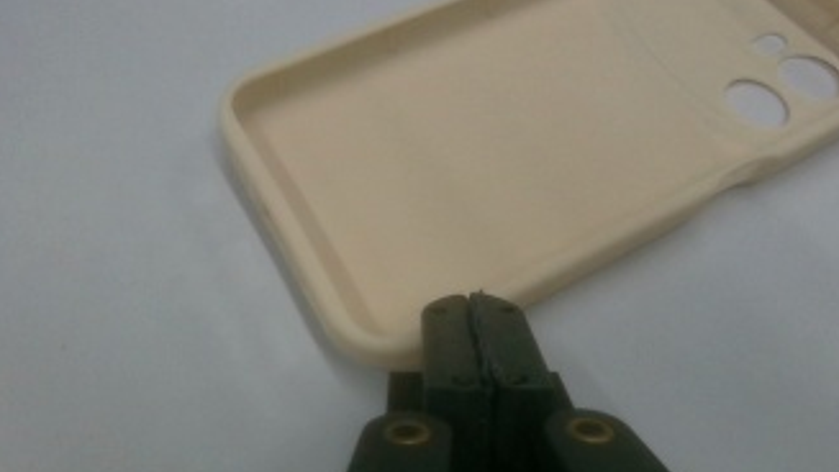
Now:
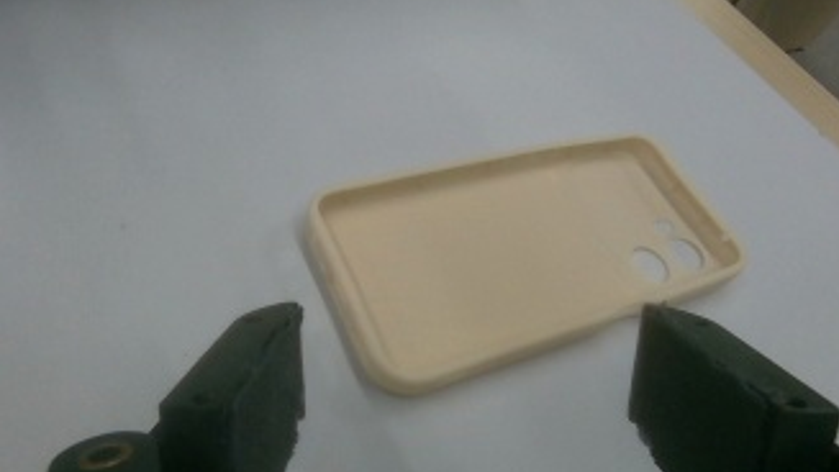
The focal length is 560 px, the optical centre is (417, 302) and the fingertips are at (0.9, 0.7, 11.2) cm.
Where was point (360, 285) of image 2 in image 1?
[312, 212]
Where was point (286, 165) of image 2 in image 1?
[191, 58]
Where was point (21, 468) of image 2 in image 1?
out of view
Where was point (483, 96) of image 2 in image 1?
out of view
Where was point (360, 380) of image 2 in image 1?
[325, 351]
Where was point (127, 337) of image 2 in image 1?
out of view
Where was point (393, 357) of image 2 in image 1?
[368, 314]
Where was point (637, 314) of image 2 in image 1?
[750, 180]
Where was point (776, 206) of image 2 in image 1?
out of view
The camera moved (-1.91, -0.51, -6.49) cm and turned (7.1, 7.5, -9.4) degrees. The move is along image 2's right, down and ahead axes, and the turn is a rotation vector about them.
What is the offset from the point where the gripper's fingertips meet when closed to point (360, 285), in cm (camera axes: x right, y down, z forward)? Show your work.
Match in image 1: (312, 212)
Lens distortion: small
With the camera's turn undone = (312, 212) rotated by (-7.1, -7.5, 9.4) degrees = (247, 258)
Parallax in x = 247 - 360 = -113 px
Pixels from centre = 247 - 417 = -170 px
Depth = (focal length * move right - pixels from centre * move ahead) / parallax = (560 * (-1.91) - (-170) * (-6.49)) / (-113) = (-1069.6 - 1103.3) / (-113) = -2172.9 / (-113) = 19.2 cm
Right of the camera = (x - centre x) * depth / focal length = (360 - 417) * 19.2 / 560 = -2.0 cm
Down from the camera = (y - centre y) * depth / focal length = (285 - 302) * 19.2 / 560 = -0.6 cm
From the fingertips = (right, down, depth) - fingertips = (-2.0, -0.6, 19.2) - (0.9, 0.7, 11.2) = (-2.9, -1.3, 8.0) cm
Between the fingers? no
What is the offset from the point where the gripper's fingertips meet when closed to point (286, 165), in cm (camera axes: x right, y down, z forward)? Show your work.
Match in image 1: (191, 58)
Lens distortion: small
With the camera's turn undone = (191, 58) rotated by (-7.1, -7.5, 9.4) degrees = (154, 86)
Parallax in x = 154 - 286 = -132 px
Pixels from centre = 154 - 417 = -263 px
Depth = (focal length * move right - pixels from centre * move ahead) / parallax = (560 * (-1.91) - (-263) * (-6.49)) / (-132) = (-1069.6 - 1706.87) / (-132) = -2776.47 / (-132) = 21.0 cm
Right of the camera = (x - centre x) * depth / focal length = (286 - 417) * 21.0 / 560 = -4.9 cm
Down from the camera = (y - centre y) * depth / focal length = (165 - 302) * 21.0 / 560 = -5.1 cm
From the fingertips = (right, down, depth) - fingertips = (-4.9, -5.1, 21.0) - (0.9, 0.7, 11.2) = (-5.8, -5.8, 9.8) cm
Between the fingers? no
